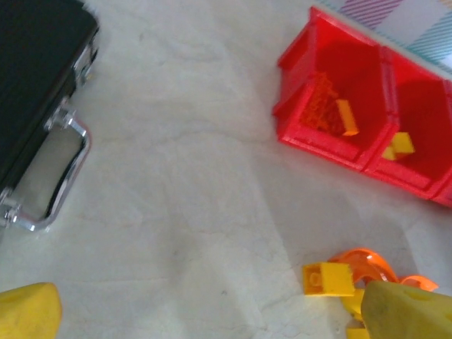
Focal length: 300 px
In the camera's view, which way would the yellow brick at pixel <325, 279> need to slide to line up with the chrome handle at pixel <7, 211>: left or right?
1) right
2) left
2)
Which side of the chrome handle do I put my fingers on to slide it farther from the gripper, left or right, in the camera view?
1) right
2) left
1)
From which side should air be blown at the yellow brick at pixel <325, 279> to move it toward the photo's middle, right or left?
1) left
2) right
2)
